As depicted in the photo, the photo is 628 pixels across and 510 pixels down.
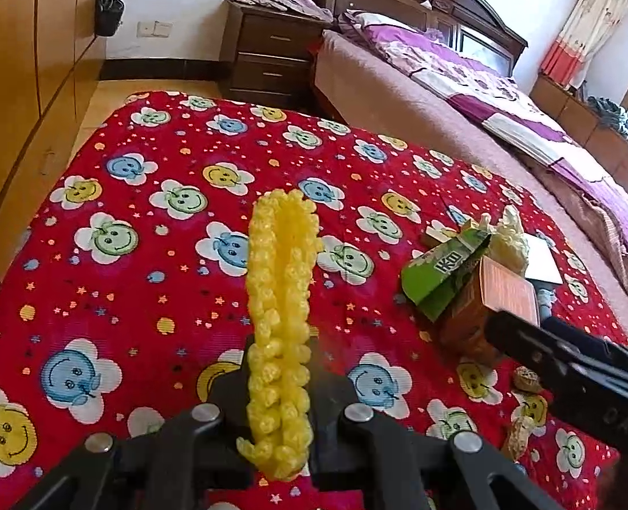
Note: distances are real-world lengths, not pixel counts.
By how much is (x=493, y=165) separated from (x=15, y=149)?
3.662 ft

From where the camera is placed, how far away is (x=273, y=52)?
1465 millimetres

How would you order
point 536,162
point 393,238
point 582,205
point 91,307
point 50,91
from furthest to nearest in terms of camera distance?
point 536,162
point 582,205
point 50,91
point 393,238
point 91,307

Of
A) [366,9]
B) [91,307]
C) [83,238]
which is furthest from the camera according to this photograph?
[366,9]

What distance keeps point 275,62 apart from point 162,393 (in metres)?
1.688

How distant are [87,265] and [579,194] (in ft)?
3.547

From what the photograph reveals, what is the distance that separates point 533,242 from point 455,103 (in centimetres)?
104.6

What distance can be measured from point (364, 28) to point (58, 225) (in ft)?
5.520

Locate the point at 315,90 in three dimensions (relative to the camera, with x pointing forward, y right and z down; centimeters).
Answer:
(158.3, 1.8, -79.7)

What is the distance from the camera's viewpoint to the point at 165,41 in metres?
1.483

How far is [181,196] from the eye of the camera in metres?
0.223

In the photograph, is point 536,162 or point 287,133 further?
point 536,162

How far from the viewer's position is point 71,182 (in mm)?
199

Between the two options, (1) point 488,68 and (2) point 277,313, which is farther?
(1) point 488,68

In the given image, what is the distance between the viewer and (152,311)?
15.9 cm

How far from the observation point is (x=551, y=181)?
86.2cm

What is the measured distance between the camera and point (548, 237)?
37.3 centimetres

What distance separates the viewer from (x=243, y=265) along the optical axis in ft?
0.655

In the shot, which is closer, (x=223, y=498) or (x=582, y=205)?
(x=223, y=498)

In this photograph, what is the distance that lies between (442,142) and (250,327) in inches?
38.05

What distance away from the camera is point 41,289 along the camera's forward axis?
141 millimetres

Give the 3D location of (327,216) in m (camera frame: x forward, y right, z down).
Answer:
(0.253, 0.010, -0.028)

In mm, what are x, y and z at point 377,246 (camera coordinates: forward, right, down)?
(248, 45, -6)
